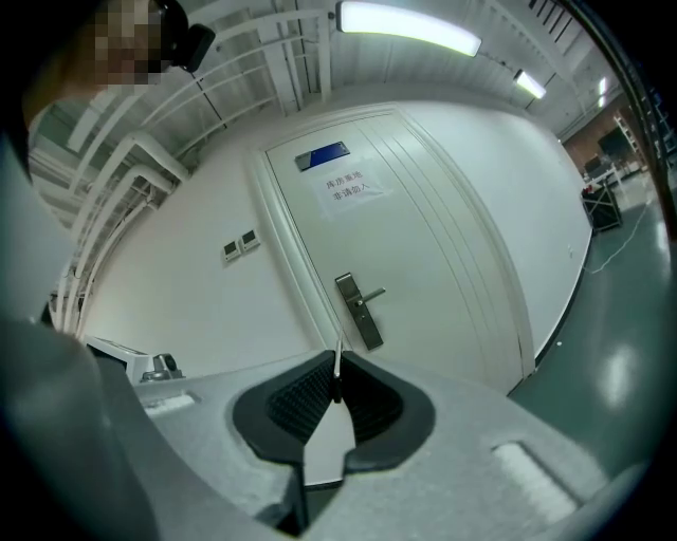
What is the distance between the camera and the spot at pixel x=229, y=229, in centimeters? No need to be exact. Depth: 68 cm.
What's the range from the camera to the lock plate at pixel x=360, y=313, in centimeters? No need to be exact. 62 cm, roughly.
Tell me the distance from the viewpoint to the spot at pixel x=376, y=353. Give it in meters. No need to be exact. It's roughly 0.61 m from the lens.
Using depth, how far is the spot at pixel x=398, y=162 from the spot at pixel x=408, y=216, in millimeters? Around 321 mm.
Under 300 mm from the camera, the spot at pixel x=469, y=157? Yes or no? No
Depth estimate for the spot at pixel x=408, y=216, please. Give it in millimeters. It's 678 mm away.
